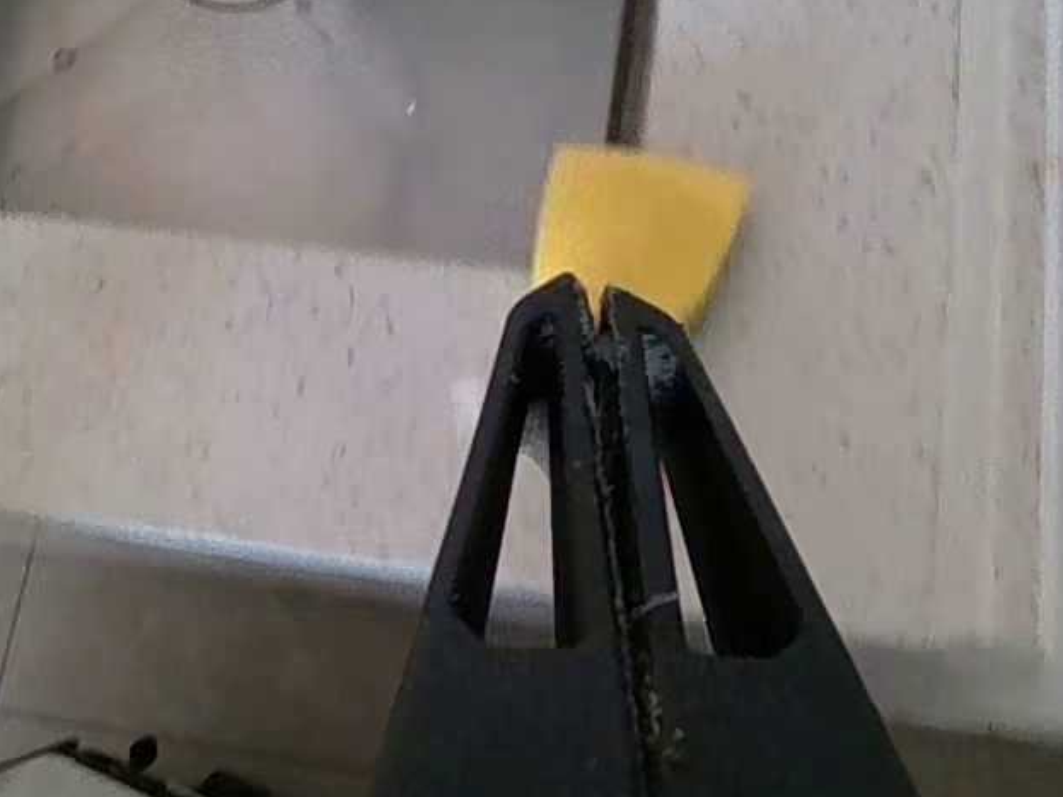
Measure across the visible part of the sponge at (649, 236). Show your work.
Actual size ≈ 6.2 cm
Edge pixels: (540, 208), (728, 258)
Apparent size = sqrt((728 - 540)^2 + (258 - 208)^2) = 195 px
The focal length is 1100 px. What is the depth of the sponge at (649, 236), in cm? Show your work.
Distance = focal length * actual size / apparent size = 1100 * 6.2 / 195 = 35.0 cm
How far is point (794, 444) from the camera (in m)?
0.34
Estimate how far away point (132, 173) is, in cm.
60.0
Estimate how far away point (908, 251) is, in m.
0.35
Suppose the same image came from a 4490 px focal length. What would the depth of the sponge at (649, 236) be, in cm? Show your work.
Distance = focal length * actual size / apparent size = 4490 * 6.2 / 195 = 142.8 cm
